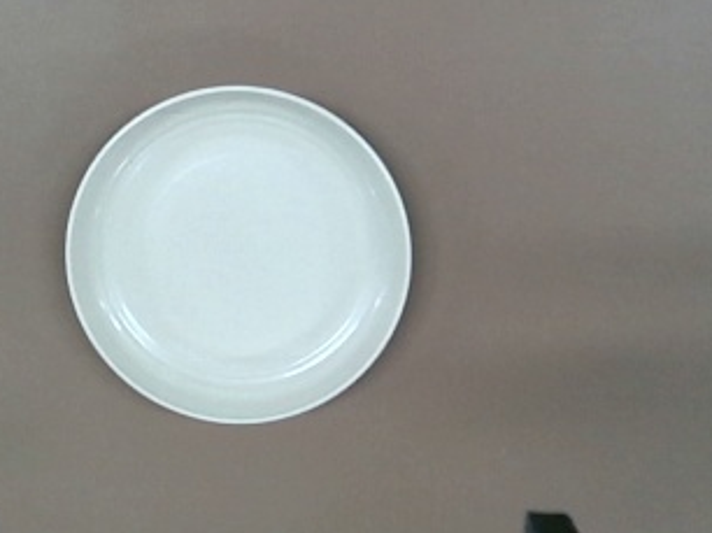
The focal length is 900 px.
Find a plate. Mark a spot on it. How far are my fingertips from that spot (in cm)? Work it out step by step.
Where the fingertips would meet: at (265, 531), depth ≈ 16.4 cm
Plate: at (238, 240), depth ≈ 53.8 cm
Ahead = object depth - fingertip depth = 53.8 - 16.4 = 37.4 cm
Right of the fingertips ≈ -4.1 cm
Down from the fingertips ≈ -3.8 cm
Straight-line distance = √(ahead² + right² + down²) = √(37.4² + (-4.1)² + (-3.8)²) = 37.8 cm
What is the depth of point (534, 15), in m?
0.524
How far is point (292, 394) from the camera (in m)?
0.541
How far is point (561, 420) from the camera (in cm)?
56.1
